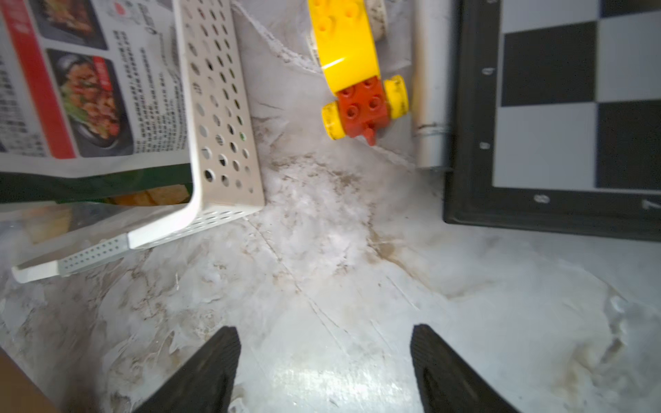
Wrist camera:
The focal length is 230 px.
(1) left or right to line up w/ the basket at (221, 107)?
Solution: Left!
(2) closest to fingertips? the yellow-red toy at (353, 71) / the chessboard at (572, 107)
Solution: The answer is the yellow-red toy.
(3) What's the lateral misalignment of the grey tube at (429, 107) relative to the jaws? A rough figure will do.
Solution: I'd say 7 cm to the right.
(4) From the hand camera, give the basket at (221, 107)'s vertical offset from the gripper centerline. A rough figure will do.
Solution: 7 cm up relative to the gripper axis.
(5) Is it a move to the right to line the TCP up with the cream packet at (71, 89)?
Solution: Nope
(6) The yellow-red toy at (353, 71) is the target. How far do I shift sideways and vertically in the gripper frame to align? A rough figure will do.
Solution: Move the gripper 2 cm to the right and 9 cm up.
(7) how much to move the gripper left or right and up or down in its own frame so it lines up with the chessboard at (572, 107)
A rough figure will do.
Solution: Aligning the claw with the chessboard at (572, 107) in the tool frame takes 12 cm to the right and 8 cm up.
